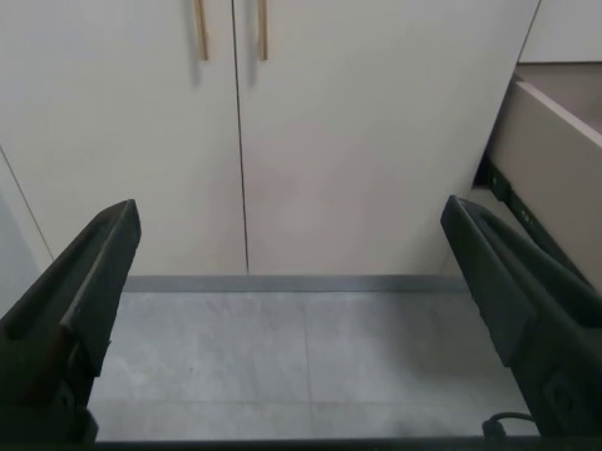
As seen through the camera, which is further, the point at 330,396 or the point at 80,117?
the point at 330,396

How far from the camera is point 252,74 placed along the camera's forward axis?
60.8cm

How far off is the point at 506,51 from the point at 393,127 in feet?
0.612

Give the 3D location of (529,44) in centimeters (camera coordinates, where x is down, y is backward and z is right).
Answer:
(-26.3, -61.8, 33.0)

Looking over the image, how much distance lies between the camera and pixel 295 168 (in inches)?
28.42

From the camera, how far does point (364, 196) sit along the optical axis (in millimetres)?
775

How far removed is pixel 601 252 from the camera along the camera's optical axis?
51.4 cm

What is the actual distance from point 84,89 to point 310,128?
358 millimetres

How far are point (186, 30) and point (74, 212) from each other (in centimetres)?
40.8

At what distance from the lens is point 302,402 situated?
31.04 inches

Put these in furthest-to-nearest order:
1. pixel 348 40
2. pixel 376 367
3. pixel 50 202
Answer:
pixel 376 367
pixel 50 202
pixel 348 40

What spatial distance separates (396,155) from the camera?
28.46 inches

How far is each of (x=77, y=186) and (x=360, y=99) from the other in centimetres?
51.4

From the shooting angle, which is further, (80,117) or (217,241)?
(217,241)

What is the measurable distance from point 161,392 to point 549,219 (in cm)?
73.2

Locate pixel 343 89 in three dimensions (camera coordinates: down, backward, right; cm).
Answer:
(-21.0, -63.6, 6.3)

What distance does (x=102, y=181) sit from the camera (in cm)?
70.0

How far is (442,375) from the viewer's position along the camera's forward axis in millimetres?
856

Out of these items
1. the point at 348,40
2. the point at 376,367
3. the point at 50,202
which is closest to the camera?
the point at 348,40

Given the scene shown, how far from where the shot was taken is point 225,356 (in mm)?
855

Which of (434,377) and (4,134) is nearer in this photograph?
(4,134)

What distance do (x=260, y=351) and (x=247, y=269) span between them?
0.177m

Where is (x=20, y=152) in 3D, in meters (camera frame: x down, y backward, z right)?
(-0.125, -0.646, -0.475)
